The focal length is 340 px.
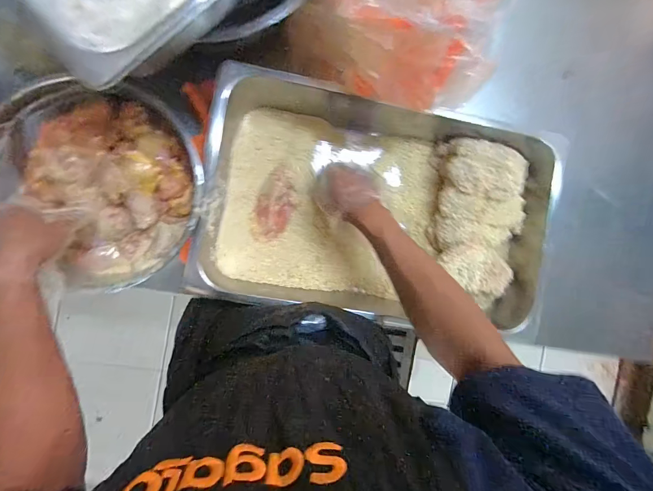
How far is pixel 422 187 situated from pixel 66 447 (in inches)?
22.62

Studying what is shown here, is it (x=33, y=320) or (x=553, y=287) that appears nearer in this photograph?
(x=33, y=320)

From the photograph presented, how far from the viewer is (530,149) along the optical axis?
57.2cm

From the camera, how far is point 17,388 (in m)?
0.314

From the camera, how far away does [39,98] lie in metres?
0.439

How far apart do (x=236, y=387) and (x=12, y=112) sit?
444mm

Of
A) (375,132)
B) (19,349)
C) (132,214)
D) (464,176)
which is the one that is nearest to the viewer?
(19,349)

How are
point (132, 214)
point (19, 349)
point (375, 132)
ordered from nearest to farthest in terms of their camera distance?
1. point (19, 349)
2. point (132, 214)
3. point (375, 132)

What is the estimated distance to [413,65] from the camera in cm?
42.4

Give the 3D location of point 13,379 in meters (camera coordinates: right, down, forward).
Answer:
(-0.287, 0.123, 0.315)

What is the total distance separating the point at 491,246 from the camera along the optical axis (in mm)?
553

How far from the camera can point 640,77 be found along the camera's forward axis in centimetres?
71.1

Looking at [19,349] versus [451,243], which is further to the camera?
[451,243]

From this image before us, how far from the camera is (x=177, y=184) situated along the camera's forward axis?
47.1 centimetres

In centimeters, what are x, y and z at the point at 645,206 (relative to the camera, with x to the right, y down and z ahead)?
(61.1, -7.4, 65.5)

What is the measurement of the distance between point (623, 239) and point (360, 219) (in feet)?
1.857

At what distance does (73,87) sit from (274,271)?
0.363m

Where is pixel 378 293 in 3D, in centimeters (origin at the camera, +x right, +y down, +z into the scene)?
(9.1, 8.3, 59.5)

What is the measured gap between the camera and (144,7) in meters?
0.405

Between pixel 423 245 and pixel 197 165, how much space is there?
0.376 m

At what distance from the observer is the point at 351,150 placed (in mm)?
592

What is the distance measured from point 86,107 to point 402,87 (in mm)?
416

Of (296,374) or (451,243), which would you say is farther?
(451,243)
